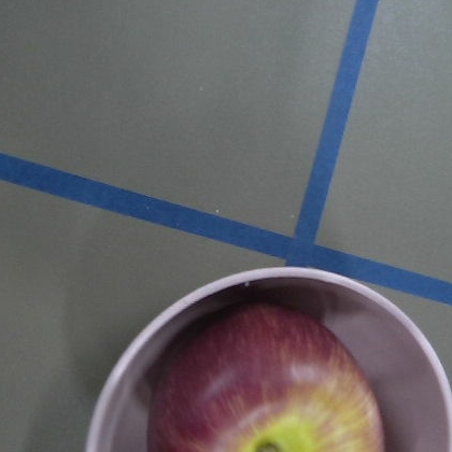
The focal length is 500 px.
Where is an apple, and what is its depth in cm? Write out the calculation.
Position in the image: (264, 381)
Opposite edges: (161, 377), (364, 377)
Size in pixels = 364 − 161 = 203 px
Actual size ≈ 6.9 cm
Depth = focal length × actual size / size in pixels = 500 × 6.9 / 203 = 17.0 cm
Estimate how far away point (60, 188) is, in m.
0.200
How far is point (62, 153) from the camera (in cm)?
20.1
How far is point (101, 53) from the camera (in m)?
0.204
